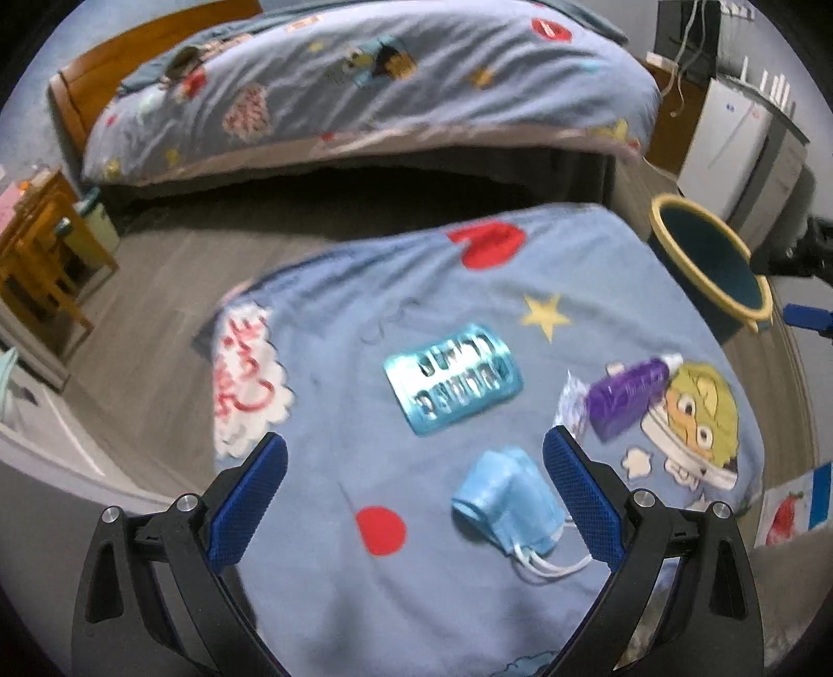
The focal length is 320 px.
On the horizontal interval spanning the centers of the purple spray bottle at (620,400) and the blue blister pack, which end, left or right, is the purple spray bottle at (620,400) at? Return JSON. -> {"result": "right"}
If the photo were a map with north at the top, would the blue blister pack be north of the light-blue face mask? Return JSON. -> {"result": "yes"}
Which way would a fan aimed from the purple spray bottle at (620,400) at the blue blister pack push the air, left or right as seen by the camera? Return JSON. -> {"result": "left"}
